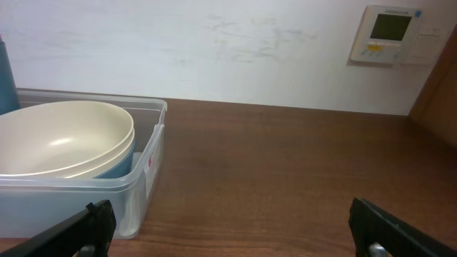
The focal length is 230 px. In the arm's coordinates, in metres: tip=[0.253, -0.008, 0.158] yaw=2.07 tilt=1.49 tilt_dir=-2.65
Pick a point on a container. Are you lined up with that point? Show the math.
Container: at (40, 202)
Going straight down, the gripper lands: below the image
Gap right in the image ≈ -0.165 m
Gap up in the image ≈ 0.086 m
Image right, in the arm's axes = (cos(yaw), sin(yaw)) = (cos(2.07), sin(2.07)) = (-0.479, 0.878)
Image up, in the arm's axes = (-sin(yaw), cos(yaw)) = (-0.878, -0.479)
Move = gap right × image right + gap up × image up = -0.165 × (-0.479, 0.878) + 0.086 × (-0.878, -0.479) = (0.004, -0.186) m
Goal = tip + move = (0.253, -0.008) + (0.004, -0.186) = (0.257, -0.194) m
Length of the move = √(0.004² + (-0.186)²) = 0.186 m
Lined up (within 0.02 m)? 0.186 ≥ 0.02, so no
